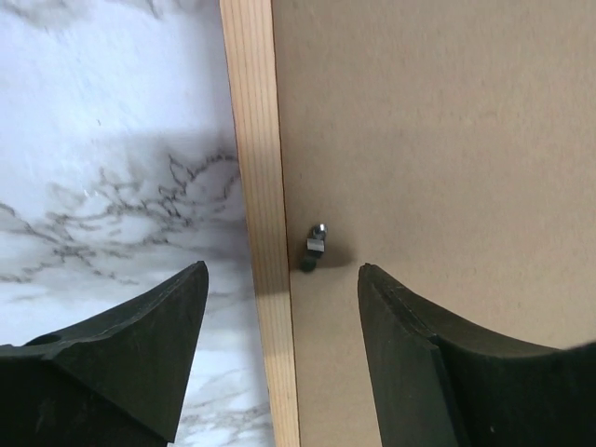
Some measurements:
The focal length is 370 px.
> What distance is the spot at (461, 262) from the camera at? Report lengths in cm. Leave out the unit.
17.6
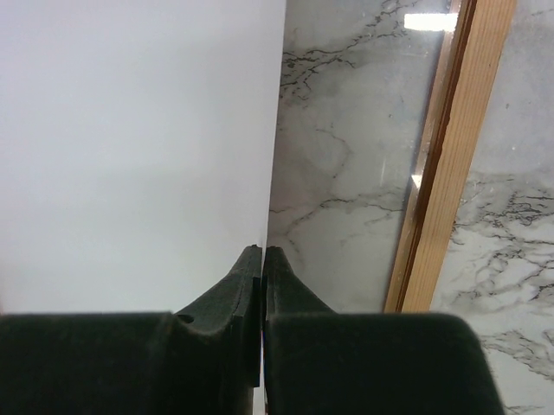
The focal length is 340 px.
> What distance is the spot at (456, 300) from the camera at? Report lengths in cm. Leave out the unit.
20.2
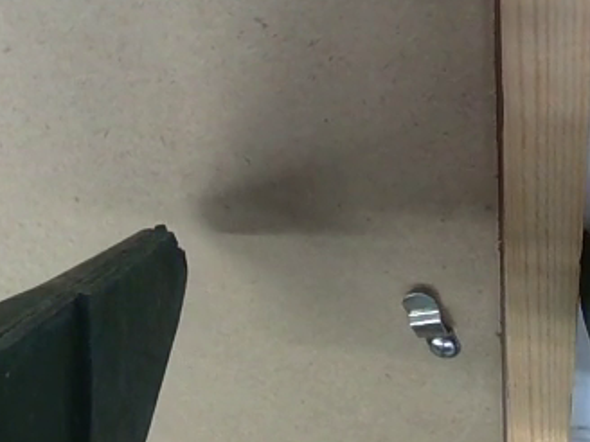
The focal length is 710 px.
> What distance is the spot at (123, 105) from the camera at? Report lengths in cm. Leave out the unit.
15.8
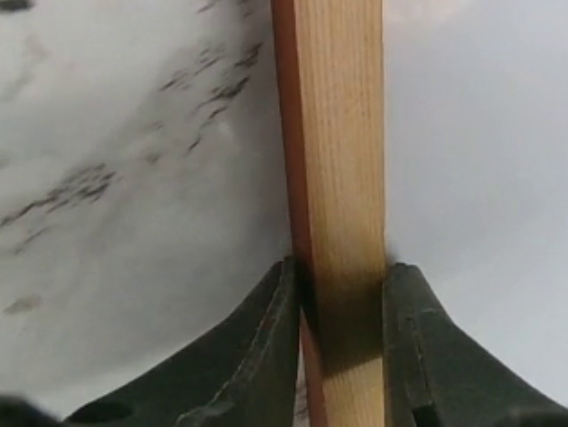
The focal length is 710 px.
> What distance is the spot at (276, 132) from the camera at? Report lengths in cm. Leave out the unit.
13.5
